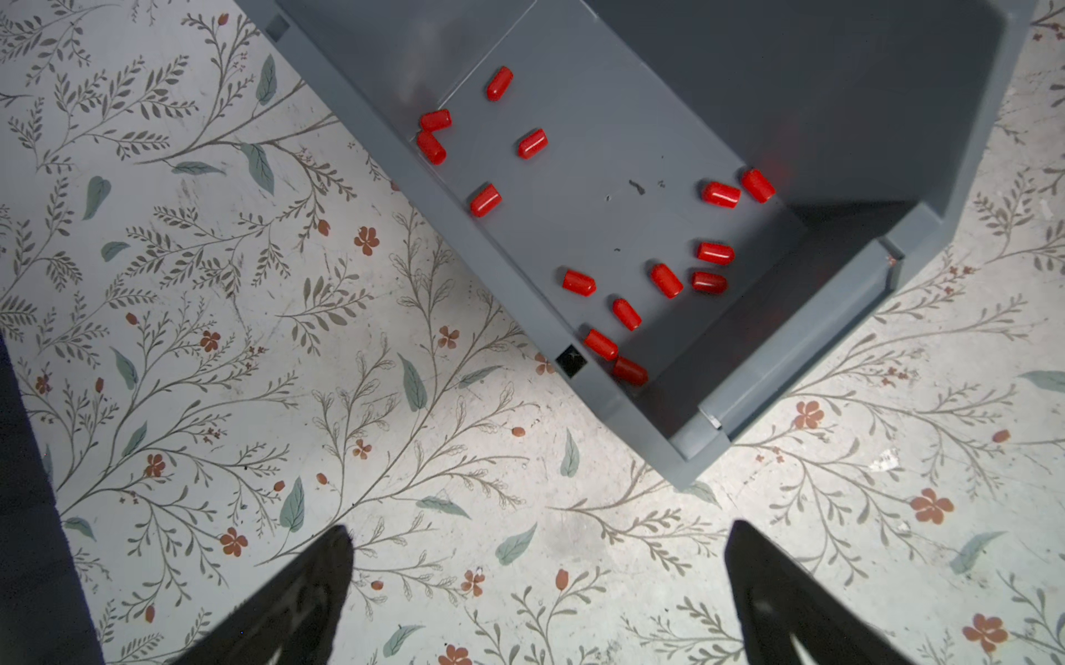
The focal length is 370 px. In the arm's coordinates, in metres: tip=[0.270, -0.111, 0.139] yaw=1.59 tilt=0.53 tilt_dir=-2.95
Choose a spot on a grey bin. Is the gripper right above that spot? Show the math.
Grey bin: at (848, 95)
Where the gripper would land: (553, 433)
Offset right in the image ≈ 0.114 m
Offset up in the image ≈ 0.135 m
Image right, in the arm's axes = (cos(yaw), sin(yaw)) = (cos(1.59), sin(1.59)) = (-0.019, 1.000)
Image up, in the arm's axes = (-sin(yaw), cos(yaw)) = (-1.000, -0.019)
Move = offset right · image right + offset up · image up = 0.114 · (-0.019, 1.000) + 0.135 · (-1.000, -0.019) = (-0.137, 0.111) m
New position = tip + move = (0.270, -0.111) + (-0.137, 0.111) = (0.133, 0.000) m
Length of the move = √((-0.137)² + 0.111²) = 0.176 m
Lined up (within 0.02 m)? 0.176 ≥ 0.02, so no
